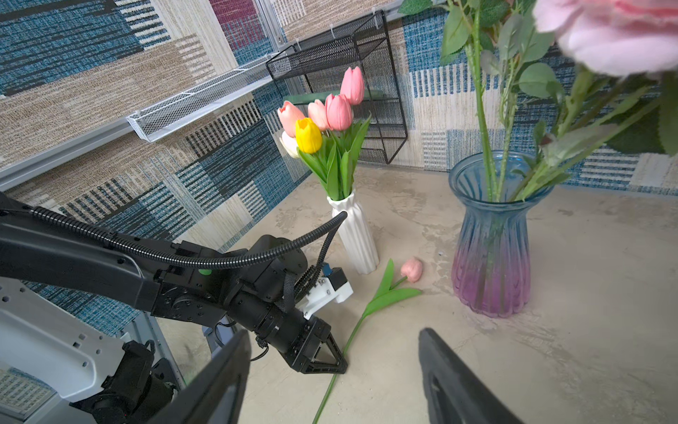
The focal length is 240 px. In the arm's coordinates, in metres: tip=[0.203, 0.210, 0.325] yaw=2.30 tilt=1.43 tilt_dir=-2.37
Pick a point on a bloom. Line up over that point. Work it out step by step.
Bloom: at (608, 30)
Spot straight below the gripper: below the image
Gap right in the image ~ 0.121 m
Gap up in the image ~ 0.054 m
Image right, in the arm's axes = (cos(yaw), sin(yaw)) = (cos(2.30), sin(2.30)) = (-0.666, 0.746)
Image up, in the arm's axes = (-sin(yaw), cos(yaw)) = (-0.746, -0.666)
Move = gap right * image right + gap up * image up = 0.121 * (-0.666, 0.746) + 0.054 * (-0.746, -0.666) = (-0.121, 0.054) m
Target = tip + move = (0.203, 0.210) + (-0.121, 0.054) = (0.082, 0.264) m
Distance to move = sqrt((-0.121)**2 + 0.054**2) = 0.133 m
Lined up to begin with (within 0.02 m)? 0.133 >= 0.02, so no
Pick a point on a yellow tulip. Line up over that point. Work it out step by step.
Yellow tulip: at (309, 139)
Spot straight below the gripper: below the image
Gap right in the image ~ -0.038 m
Gap up in the image ~ 0.255 m
Image right, in the arm's axes = (cos(yaw), sin(yaw)) = (cos(2.30), sin(2.30)) = (-0.666, 0.746)
Image up, in the arm's axes = (-sin(yaw), cos(yaw)) = (-0.746, -0.666)
Move = gap right * image right + gap up * image up = -0.038 * (-0.666, 0.746) + 0.255 * (-0.746, -0.666) = (-0.165, -0.198) m
Target = tip + move = (0.203, 0.210) + (-0.165, -0.198) = (0.038, 0.012) m
Distance to move = sqrt((-0.165)**2 + (-0.198)**2) = 0.258 m
Lined up to begin with (within 0.02 m)? 0.258 >= 0.02, so no
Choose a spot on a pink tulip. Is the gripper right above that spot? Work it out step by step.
Pink tulip: at (337, 106)
Spot straight below the gripper: below the image
Gap right in the image ~ 0.007 m
Gap up in the image ~ 0.282 m
Image right, in the arm's axes = (cos(yaw), sin(yaw)) = (cos(2.30), sin(2.30)) = (-0.666, 0.746)
Image up, in the arm's axes = (-sin(yaw), cos(yaw)) = (-0.746, -0.666)
Move = gap right * image right + gap up * image up = 0.007 * (-0.666, 0.746) + 0.282 * (-0.746, -0.666) = (-0.215, -0.183) m
Target = tip + move = (0.203, 0.210) + (-0.215, -0.183) = (-0.012, 0.027) m
Distance to move = sqrt((-0.215)**2 + (-0.183)**2) = 0.282 m
Lined up (within 0.02 m)? 0.282 >= 0.02, so no
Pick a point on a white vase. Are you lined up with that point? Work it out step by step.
White vase: at (354, 230)
Spot straight below the gripper: below the image
Gap right in the image ~ -0.026 m
Gap up in the image ~ 0.293 m
Image right, in the arm's axes = (cos(yaw), sin(yaw)) = (cos(2.30), sin(2.30)) = (-0.666, 0.746)
Image up, in the arm's axes = (-sin(yaw), cos(yaw)) = (-0.746, -0.666)
Move = gap right * image right + gap up * image up = -0.026 * (-0.666, 0.746) + 0.293 * (-0.746, -0.666) = (-0.201, -0.215) m
Target = tip + move = (0.203, 0.210) + (-0.201, -0.215) = (0.002, -0.005) m
Distance to move = sqrt((-0.201)**2 + (-0.215)**2) = 0.294 m
Lined up (within 0.02 m)? 0.294 >= 0.02, so no
